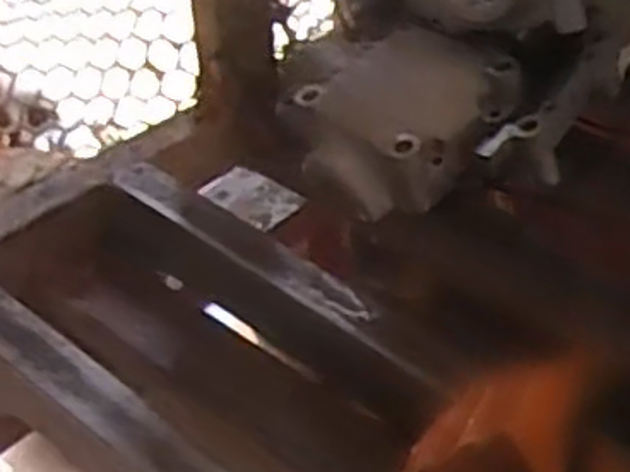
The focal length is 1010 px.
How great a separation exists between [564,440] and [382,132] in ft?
0.762

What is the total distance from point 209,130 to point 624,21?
27.2 centimetres

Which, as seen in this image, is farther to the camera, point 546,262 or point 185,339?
point 185,339

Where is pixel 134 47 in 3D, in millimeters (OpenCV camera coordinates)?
(-112, -120, 656)

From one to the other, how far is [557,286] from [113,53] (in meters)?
0.309

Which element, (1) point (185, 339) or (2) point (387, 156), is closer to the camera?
(2) point (387, 156)

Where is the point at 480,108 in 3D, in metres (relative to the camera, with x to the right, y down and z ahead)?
(0.094, -0.073, 0.566)

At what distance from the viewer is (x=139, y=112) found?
67.2 centimetres

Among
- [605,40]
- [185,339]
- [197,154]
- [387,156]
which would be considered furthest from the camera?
[185,339]

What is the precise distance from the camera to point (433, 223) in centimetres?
57.5

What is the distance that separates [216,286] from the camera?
0.769 m

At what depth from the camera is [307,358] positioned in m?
0.775

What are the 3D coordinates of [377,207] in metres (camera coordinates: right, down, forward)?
(0.036, -0.016, 0.568)

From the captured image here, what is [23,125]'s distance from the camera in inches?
24.19

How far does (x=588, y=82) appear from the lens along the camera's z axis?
23.11 inches

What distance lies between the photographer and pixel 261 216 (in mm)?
869

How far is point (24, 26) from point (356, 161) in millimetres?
198

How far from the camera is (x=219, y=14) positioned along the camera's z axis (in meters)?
0.630

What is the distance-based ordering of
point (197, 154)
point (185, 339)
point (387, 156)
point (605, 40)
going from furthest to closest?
point (185, 339), point (197, 154), point (605, 40), point (387, 156)

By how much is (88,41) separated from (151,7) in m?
0.051

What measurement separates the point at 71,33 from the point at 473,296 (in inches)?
11.13

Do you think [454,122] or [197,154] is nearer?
[454,122]

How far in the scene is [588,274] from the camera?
54.2 centimetres
